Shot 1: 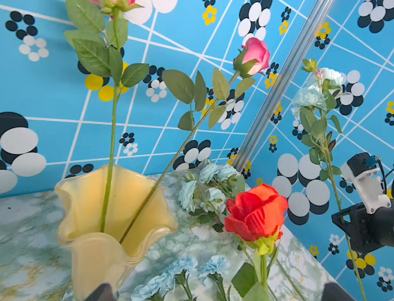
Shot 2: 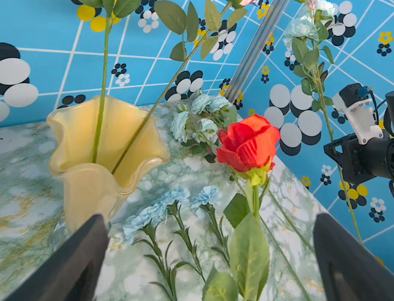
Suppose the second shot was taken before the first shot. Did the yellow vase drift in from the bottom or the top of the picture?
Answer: the top
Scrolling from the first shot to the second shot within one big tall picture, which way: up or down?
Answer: down
